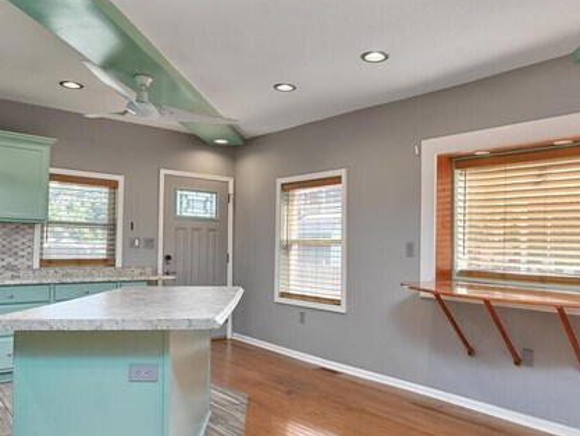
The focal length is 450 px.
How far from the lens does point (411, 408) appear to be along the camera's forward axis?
11.1 ft

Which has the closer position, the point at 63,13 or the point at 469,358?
the point at 63,13

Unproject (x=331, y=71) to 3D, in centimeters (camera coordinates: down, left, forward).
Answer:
(-110, -31, 347)

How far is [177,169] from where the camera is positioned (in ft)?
17.6

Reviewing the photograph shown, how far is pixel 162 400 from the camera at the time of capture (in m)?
1.85

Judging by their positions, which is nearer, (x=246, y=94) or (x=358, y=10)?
(x=358, y=10)

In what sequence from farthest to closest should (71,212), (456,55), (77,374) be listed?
1. (71,212)
2. (456,55)
3. (77,374)

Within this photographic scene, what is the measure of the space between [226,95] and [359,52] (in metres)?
1.41

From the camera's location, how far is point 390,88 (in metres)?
3.79

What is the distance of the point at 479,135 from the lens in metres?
3.47

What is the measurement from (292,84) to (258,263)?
7.97ft

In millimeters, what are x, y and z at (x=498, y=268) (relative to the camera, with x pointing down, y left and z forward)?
(391, -1608, 3479)

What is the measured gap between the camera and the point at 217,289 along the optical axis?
2929 millimetres

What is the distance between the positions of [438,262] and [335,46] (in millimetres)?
1869

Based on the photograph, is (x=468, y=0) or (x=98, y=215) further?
(x=98, y=215)

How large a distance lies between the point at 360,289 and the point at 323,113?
1.78 metres

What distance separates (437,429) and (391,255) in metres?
1.50

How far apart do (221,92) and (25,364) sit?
109 inches

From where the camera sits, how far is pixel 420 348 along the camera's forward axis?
3.75 metres

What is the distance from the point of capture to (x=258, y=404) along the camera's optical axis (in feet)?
11.2

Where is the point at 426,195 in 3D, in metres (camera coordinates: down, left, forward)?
(-0.18, -1.13, 3.77)

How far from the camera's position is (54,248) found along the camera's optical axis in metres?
4.52

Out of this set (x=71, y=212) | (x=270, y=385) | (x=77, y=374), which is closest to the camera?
(x=77, y=374)
